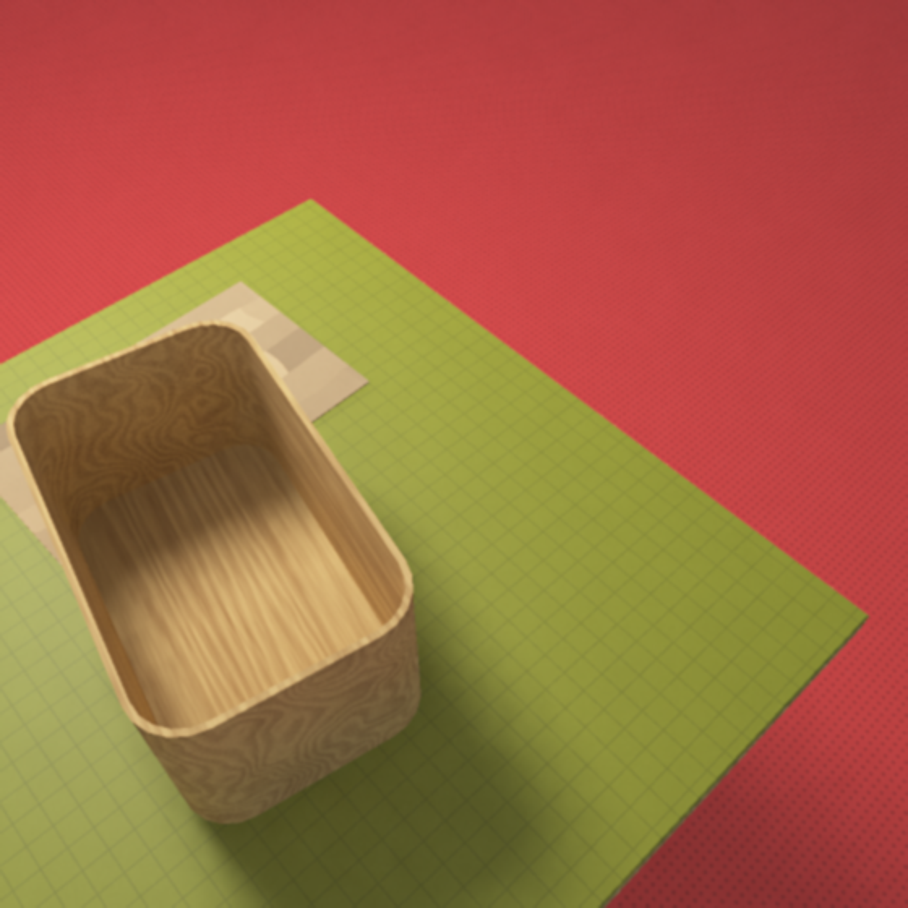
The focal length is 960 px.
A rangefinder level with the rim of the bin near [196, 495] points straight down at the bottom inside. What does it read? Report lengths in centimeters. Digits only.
17.4
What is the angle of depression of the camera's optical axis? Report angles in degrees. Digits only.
52
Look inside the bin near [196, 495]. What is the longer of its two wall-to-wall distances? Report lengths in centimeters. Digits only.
35.3
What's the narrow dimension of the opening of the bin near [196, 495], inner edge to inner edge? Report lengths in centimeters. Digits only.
20.7
